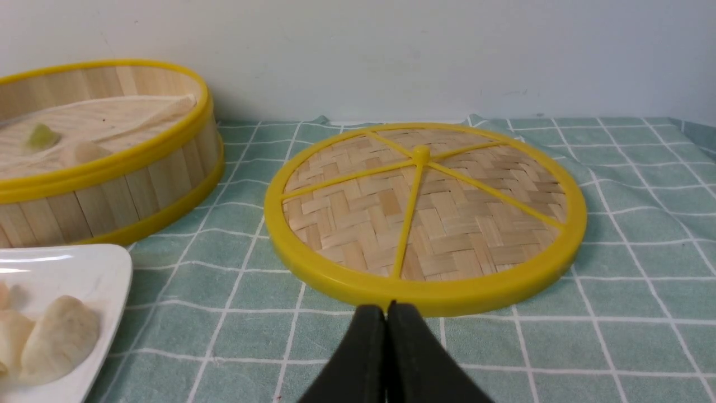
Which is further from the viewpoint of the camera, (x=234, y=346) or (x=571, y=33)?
(x=571, y=33)

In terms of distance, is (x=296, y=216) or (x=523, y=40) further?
(x=523, y=40)

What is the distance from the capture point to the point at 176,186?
16.25 inches

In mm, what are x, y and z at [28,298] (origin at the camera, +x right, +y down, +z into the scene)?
(-228, 58, 340)

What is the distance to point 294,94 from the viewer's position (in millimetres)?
562

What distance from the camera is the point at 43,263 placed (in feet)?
1.170

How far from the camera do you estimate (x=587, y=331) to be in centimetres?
31.1

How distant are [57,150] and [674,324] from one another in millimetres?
511

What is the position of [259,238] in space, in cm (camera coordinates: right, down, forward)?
(-8.6, 2.2, 39.8)

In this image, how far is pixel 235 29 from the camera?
20.51 inches

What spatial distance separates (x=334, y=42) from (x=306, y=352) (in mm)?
339

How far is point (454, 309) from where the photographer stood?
0.320 metres

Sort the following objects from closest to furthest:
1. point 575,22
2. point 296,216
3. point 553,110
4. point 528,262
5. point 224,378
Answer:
point 224,378
point 528,262
point 296,216
point 575,22
point 553,110

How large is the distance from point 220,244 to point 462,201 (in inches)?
7.36

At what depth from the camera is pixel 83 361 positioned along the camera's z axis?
295 mm

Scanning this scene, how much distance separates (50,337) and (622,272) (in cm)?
36.1

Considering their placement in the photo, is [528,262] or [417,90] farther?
[417,90]

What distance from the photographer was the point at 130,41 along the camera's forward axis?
53.4cm

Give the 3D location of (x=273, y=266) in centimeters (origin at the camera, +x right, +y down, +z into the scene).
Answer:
(-7.0, 4.1, 37.1)

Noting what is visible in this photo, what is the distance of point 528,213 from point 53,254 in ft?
1.114

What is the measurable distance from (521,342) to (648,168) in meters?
0.259

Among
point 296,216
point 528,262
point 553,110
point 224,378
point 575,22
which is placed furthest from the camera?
point 553,110

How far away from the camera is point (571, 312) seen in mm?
323
